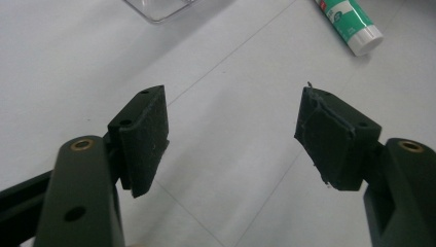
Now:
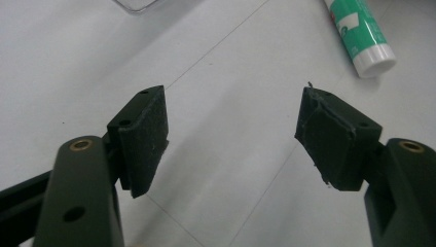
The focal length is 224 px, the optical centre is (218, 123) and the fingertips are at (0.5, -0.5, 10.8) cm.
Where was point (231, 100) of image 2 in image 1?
[241, 105]
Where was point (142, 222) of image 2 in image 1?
[155, 216]
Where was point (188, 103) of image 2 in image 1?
[203, 107]
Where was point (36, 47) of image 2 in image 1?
[64, 51]
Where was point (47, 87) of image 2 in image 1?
[74, 87]
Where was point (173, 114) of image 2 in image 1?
[189, 117]
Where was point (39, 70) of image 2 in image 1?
[67, 71]
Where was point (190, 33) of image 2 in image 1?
[206, 43]
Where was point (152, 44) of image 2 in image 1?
[171, 52]
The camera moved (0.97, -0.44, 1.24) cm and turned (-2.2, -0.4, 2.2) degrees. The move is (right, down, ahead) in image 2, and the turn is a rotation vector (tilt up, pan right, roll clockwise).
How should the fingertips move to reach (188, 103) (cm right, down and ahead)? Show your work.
Same point in image 1: (203, 107)
Lens distortion: small
Corrected for the turn = (203, 107) rotated by (2.2, 0.4, -2.2) degrees = (204, 99)
Disparity in x = 204 − 188 = 16 px
Pixels from centre = 204 − 218 = -14 px
Depth = (focal length × move right − pixels from centre × move ahead) ÷ disparity = (224 × 0.97 − (-14) × 1.24) ÷ 16 = (217.28 − (-17.36)) ÷ 16 = 234.64 ÷ 16 = 14.7 cm
Right of the camera = (x − centre x) × depth ÷ focal length = (188 − 218) × 14.7 ÷ 224 = -2.0 cm
Down from the camera = (y − centre y) × depth ÷ focal length = (103 − 123) × 14.7 ÷ 224 = -1.3 cm
From the fingertips = (right, down, depth) − fingertips = (-2.0, -1.3, 14.7) − (0.5, -0.5, 10.8) = (-2.5, -0.8, 3.9) cm
Would closing now pinch that exact spot? no
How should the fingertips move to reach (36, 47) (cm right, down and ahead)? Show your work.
Same point in image 1: (64, 51)
Lens distortion: small
Corrected for the turn = (64, 51) rotated by (2.2, 0.4, -2.2) degrees = (62, 48)
Disparity in x = 62 − 36 = 26 px
Pixels from centre = 62 − 218 = -156 px
Depth = (focal length × move right − pixels from centre × move ahead) ÷ disparity = (224 × 0.97 − (-156) × 1.24) ÷ 26 = (217.28 − (-193.44)) ÷ 26 = 410.72 ÷ 26 = 15.8 cm
Right of the camera ≈ -13.0 cm
Down from the camera ≈ -5.4 cm
From the fingertips = (right, down, depth) − fingertips = (-13.0, -5.4, 15.8) − (0.5, -0.5, 10.8) = (-13.5, -4.9, 5.0) cm
Would closing now pinch that exact spot? no
